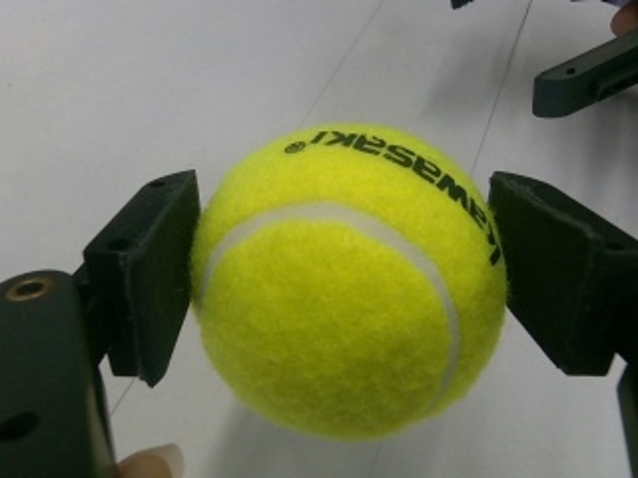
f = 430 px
If I'm looking through this camera, how far away is the tennis ball near x=345, y=285 (cm)? Round it.

~7 centimetres.

Say how far the spot at x=258, y=26 is from the tennis ball near x=345, y=285. [cm] Round it.

~24 centimetres.

How far does the spot at x=441, y=136 sit from the spot at x=381, y=114 (cm)? Round it.

~4 centimetres.

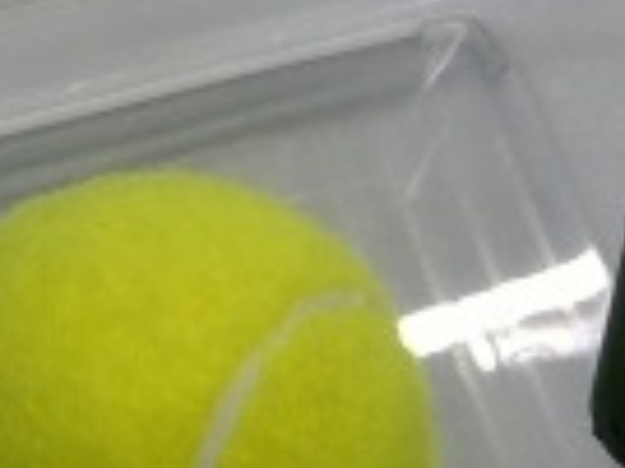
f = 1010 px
If I'm looking through this camera, how far away is the tray near x=159, y=451 (cm)? Round it.

~8 centimetres.

Say how far the spot at x=145, y=345 is from the tray near x=159, y=451. [cm] Round it.

~1 centimetre.

How far does the spot at x=340, y=6 sit from the spot at x=243, y=400 (cm)? Round it.

~13 centimetres.

